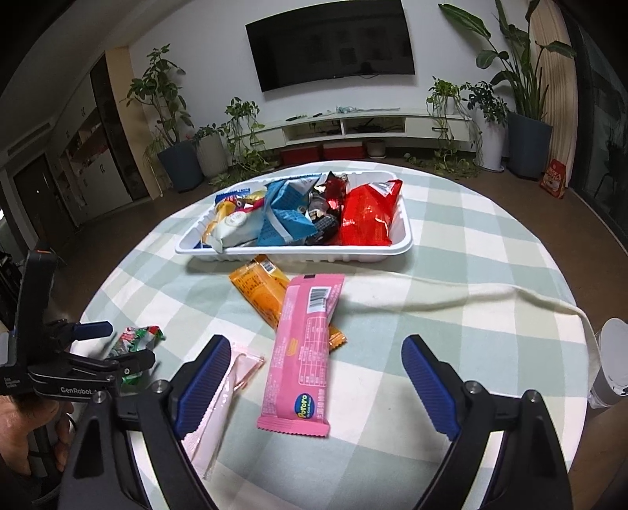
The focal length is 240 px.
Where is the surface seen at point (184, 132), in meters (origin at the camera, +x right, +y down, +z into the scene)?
(-1.315, -1.406, 1.876)

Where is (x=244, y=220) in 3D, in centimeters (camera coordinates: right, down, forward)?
(-7.8, -5.7, 25.6)

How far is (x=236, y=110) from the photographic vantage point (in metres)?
1.60

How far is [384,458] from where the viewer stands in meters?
0.10

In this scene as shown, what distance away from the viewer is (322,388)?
0.443ft

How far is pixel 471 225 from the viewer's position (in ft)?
0.80

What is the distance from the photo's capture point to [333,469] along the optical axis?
10.5 cm

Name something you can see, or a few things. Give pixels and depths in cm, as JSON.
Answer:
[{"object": "orange bar", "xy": [267, 292], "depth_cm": 20.2}, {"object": "tablecloth", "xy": [471, 298], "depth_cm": 17.0}, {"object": "white tray", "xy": [353, 251], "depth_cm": 20.4}, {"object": "pale pink sachet", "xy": [224, 392], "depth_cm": 15.4}, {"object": "pink bar", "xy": [304, 355], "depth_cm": 14.7}]

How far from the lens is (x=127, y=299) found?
0.26 metres

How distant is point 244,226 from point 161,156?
2412 mm

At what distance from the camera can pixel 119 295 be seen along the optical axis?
26.8 centimetres

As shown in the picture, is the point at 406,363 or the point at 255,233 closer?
the point at 406,363

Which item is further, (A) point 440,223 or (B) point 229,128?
(B) point 229,128

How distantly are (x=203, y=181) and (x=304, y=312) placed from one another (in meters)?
2.53

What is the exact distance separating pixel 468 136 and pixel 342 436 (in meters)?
2.00

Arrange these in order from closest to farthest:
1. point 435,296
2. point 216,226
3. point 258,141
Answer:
1. point 435,296
2. point 216,226
3. point 258,141

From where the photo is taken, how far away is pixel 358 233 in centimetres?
22.4

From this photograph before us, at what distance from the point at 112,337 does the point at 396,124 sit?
6.913 ft
